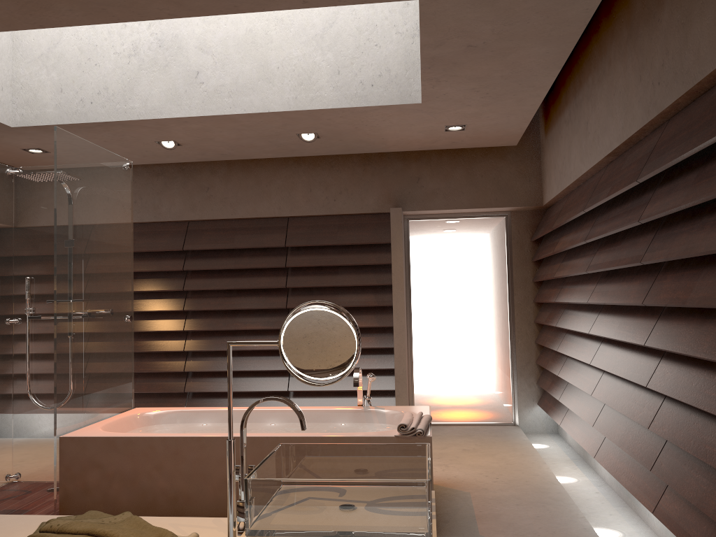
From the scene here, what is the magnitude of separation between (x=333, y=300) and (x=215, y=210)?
56.3 inches

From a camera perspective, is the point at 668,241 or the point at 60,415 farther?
the point at 60,415

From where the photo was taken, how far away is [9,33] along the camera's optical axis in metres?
4.46

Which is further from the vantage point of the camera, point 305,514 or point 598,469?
point 598,469

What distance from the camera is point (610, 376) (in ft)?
12.0

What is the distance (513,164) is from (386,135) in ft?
4.48

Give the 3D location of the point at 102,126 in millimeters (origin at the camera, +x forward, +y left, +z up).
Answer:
(4490, 1851, 1030)

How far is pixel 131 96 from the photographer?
437 cm

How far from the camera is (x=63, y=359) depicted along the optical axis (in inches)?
135

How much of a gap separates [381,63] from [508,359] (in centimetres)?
303

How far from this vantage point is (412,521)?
4.31 ft

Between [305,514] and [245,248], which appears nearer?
[305,514]

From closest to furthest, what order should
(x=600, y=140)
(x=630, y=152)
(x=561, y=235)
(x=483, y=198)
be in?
(x=630, y=152) → (x=600, y=140) → (x=561, y=235) → (x=483, y=198)

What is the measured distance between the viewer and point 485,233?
5888 mm

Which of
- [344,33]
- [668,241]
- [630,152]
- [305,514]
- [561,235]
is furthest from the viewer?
[561,235]

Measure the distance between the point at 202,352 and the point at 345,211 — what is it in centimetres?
189

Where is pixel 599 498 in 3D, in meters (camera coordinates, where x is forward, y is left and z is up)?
(3.86, -1.50, -1.43)

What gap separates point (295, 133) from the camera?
15.8ft

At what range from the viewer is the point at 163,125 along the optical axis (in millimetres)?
4510

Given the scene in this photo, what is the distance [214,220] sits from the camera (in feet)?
19.6

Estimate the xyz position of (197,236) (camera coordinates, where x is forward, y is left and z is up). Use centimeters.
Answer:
(589, 152, 30)

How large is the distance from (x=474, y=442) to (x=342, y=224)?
7.41 feet

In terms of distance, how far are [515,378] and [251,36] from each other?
12.2ft
